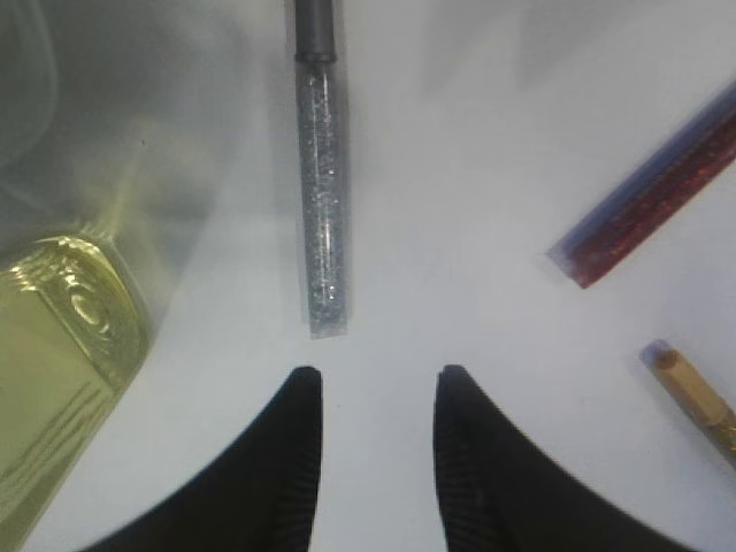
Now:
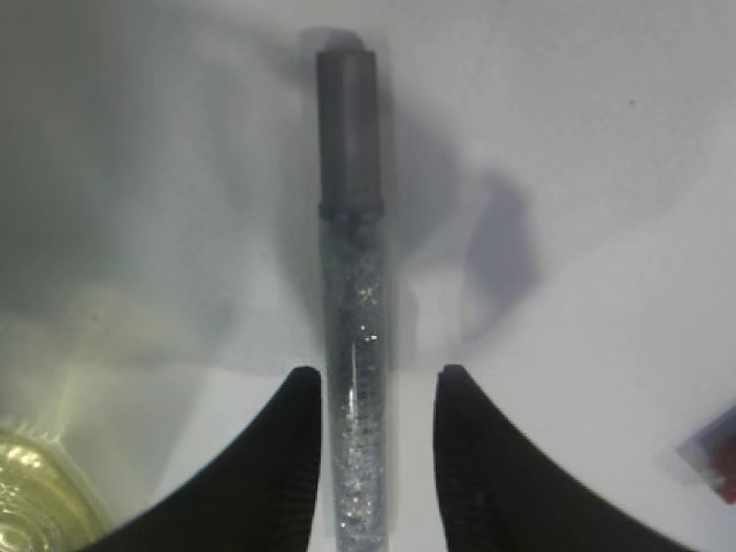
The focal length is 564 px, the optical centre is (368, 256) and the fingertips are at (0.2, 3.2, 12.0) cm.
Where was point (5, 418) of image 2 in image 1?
[74, 219]
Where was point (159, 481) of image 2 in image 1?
[180, 281]
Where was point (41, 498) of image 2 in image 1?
[102, 282]
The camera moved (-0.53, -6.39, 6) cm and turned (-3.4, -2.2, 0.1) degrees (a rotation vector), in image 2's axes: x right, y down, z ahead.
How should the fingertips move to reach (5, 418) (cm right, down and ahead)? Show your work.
Same point in image 1: (74, 219)
Lens distortion: small
Corrected for the turn = (74, 219) rotated by (3.4, 2.2, -0.1) degrees = (99, 187)
Parallax in y = 187 - 418 = -231 px
Pixels from centre = 187 - 256 = -69 px
Depth = (focal length × move down - pixels from centre × move ahead) / parallax = (564 × (-6.39) - (-69) × 6) / (-231) = (-3603.96 - (-414)) / (-231) = -3189.96 / (-231) = 13.8 cm
Right of the camera = (x - centre x) × depth / focal length = (5 - 368) × 13.8 / 564 = -8.9 cm
Down from the camera = (y - centre y) × depth / focal length = (418 - 256) × 13.8 / 564 = 4.0 cm
From the fingertips = (right, down, depth) - fingertips = (-8.9, 4.0, 13.8) - (0.2, 3.2, 12.0) = (-9.1, 0.8, 1.8) cm
Is that point where the fingertips would close? no
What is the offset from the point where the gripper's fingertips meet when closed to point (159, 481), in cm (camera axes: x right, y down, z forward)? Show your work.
Same point in image 1: (180, 281)
Lens distortion: small
Corrected for the turn = (180, 281) rotated by (3.4, 2.2, -0.1) degrees = (204, 248)
Parallax in y = 248 - 481 = -233 px
Pixels from centre = 248 - 256 = -8 px
Depth = (focal length × move down - pixels from centre × move ahead) / parallax = (564 × (-6.39) - (-8) × 6) / (-233) = (-3603.96 - (-48)) / (-233) = -3555.96 / (-233) = 15.3 cm
Right of the camera = (x - centre x) × depth / focal length = (159 - 368) × 15.3 / 564 = -5.7 cm
Down from the camera = (y - centre y) × depth / focal length = (481 - 256) × 15.3 / 564 = 6.1 cm
From the fingertips = (right, down, depth) - fingertips = (-5.7, 6.1, 15.3) - (0.2, 3.2, 12.0) = (-5.9, 2.9, 3.3) cm
Is that point where the fingertips would close? no
